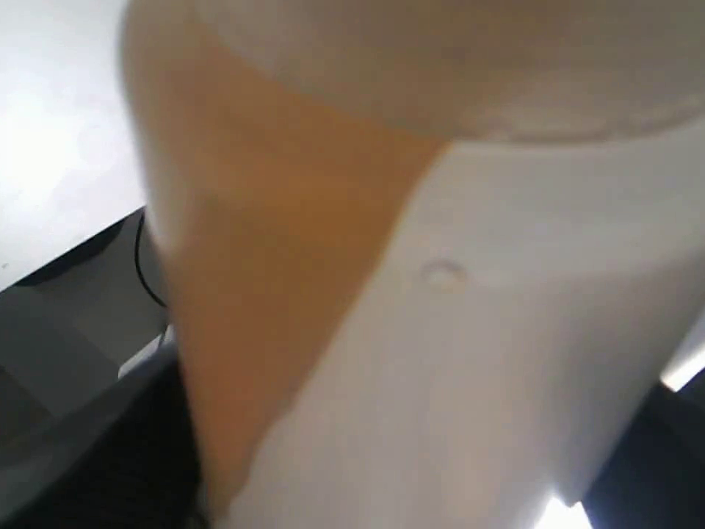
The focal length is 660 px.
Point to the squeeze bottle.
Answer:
(264, 256)

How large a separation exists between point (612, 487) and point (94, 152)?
1.345ft

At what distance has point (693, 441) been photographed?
8.1 cm

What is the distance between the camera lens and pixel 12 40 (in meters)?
0.32

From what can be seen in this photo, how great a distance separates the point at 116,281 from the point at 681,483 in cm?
188.2

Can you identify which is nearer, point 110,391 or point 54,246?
point 110,391

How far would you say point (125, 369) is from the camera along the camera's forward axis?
5.714ft

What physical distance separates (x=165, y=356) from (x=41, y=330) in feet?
6.63

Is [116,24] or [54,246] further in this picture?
[54,246]

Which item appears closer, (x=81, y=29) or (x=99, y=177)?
(x=81, y=29)

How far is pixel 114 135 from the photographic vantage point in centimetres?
44.1

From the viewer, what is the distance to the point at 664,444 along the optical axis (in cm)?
8.3

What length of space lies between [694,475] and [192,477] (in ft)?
0.25

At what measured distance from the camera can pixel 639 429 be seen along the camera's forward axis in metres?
0.09

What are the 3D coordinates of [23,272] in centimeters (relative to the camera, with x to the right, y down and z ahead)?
(-22.9, 0.5, 47.2)

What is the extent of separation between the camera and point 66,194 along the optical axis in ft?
1.47

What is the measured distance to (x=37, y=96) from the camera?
35.9cm

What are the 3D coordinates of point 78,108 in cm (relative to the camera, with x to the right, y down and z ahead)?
(-16.0, -9.2, 39.3)
